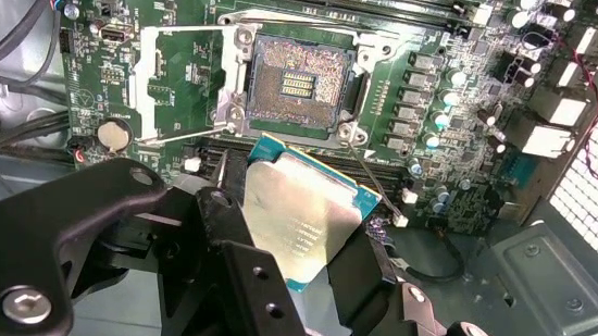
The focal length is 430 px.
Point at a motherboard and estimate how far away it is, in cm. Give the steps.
Position in the image: (440, 79)
Endpoints: (69, 103), (589, 103)
Span in pixels = 589 - 69 = 520 px
Actual span ~ 30.9 cm
Distance from the camera = focal length * actual span / span in pixels = 430 * 30.9 / 520 = 25.6 cm
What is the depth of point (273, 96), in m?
0.27
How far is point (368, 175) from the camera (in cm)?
29.6
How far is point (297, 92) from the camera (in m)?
0.26
